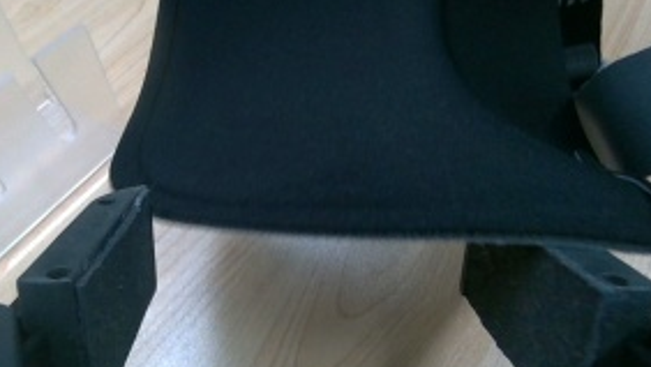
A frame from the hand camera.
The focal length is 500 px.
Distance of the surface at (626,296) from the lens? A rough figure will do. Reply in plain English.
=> The surface at (626,296) appears at a camera distance of 3 in.
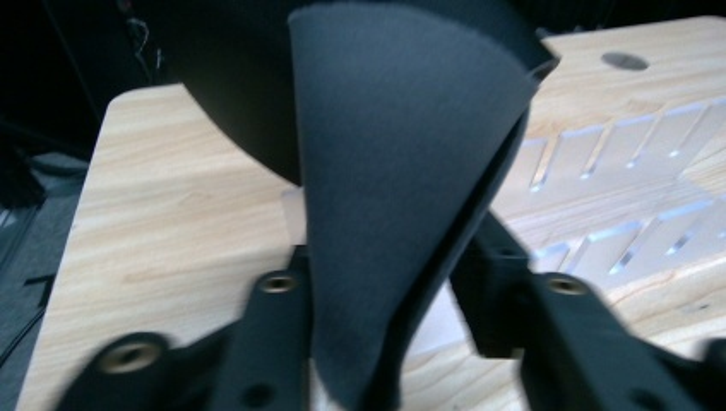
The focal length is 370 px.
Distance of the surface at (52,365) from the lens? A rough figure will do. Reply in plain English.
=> The surface at (52,365) appears at a camera distance of 7 in.
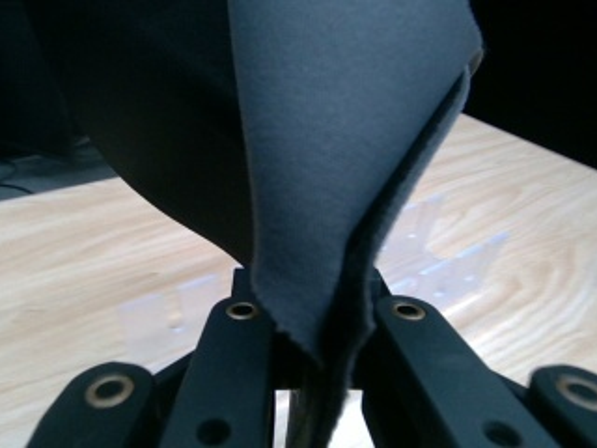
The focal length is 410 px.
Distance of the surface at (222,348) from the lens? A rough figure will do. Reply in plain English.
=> The surface at (222,348) appears at a camera distance of 3 in.
